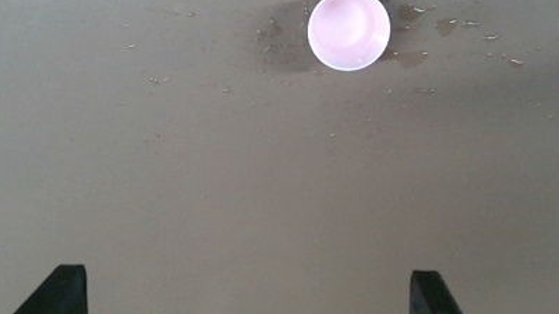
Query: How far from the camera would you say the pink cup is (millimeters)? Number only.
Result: 560
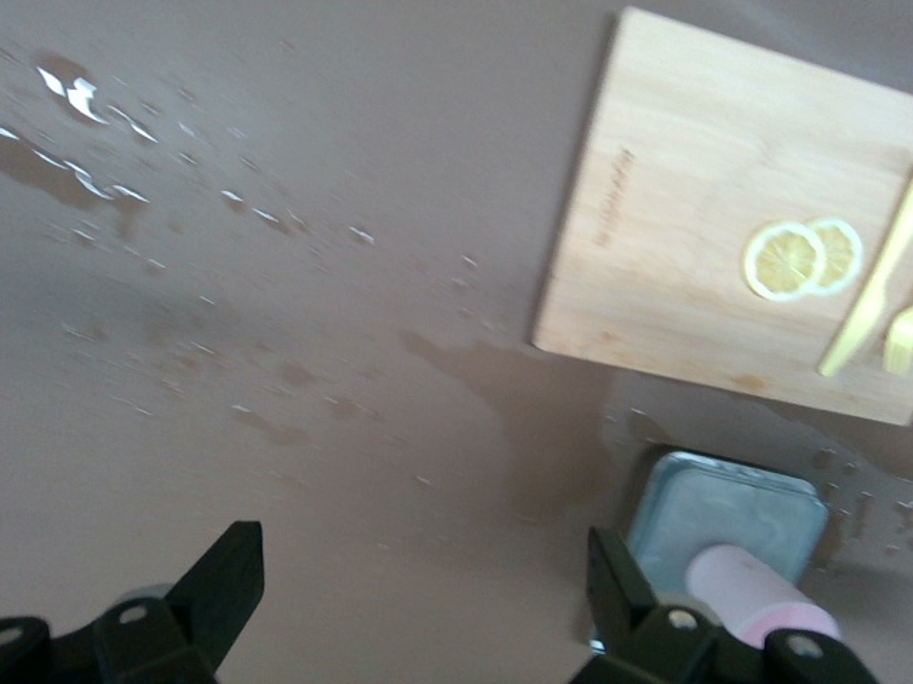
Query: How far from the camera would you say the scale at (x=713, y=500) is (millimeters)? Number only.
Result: 434
